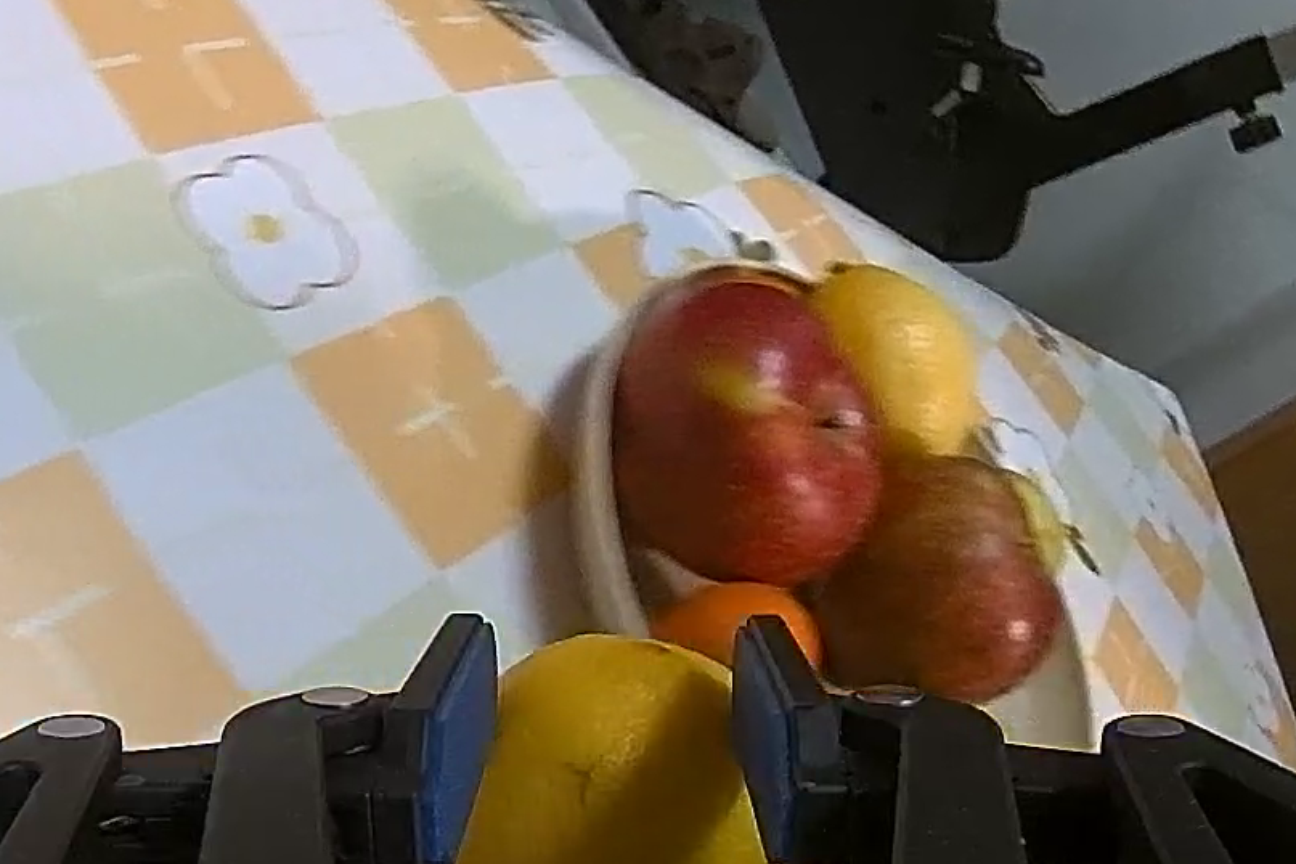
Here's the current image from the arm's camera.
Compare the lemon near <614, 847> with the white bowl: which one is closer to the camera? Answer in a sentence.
I'd say the lemon.
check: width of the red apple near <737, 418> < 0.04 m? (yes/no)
No
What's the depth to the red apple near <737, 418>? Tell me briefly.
About 0.247 m from the camera.
